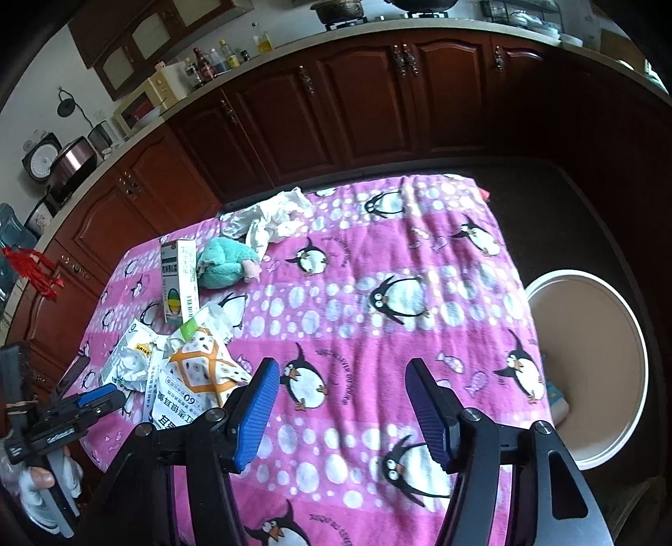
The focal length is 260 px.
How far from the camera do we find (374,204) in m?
0.31

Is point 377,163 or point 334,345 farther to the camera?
point 377,163

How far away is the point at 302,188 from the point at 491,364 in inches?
53.74

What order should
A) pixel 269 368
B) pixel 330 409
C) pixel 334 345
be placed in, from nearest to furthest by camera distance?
pixel 269 368
pixel 330 409
pixel 334 345

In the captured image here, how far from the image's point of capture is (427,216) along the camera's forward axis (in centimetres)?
26.9

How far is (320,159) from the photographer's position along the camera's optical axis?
1.17m

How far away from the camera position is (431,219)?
264 millimetres

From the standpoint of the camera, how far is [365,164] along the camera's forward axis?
1.18 metres

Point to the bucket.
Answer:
(588, 374)

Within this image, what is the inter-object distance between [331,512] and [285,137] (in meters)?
1.34

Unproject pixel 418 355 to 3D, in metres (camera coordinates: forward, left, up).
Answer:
(0.194, -0.063, -0.044)

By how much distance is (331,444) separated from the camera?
17.6 cm

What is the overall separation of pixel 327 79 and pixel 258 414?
3.938 ft

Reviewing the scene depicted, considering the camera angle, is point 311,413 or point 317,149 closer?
point 311,413

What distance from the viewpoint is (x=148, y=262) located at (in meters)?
0.44

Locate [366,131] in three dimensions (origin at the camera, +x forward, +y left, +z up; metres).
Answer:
(1.017, -0.127, 0.775)

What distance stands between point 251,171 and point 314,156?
0.36 m

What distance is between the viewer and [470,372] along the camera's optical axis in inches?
6.75
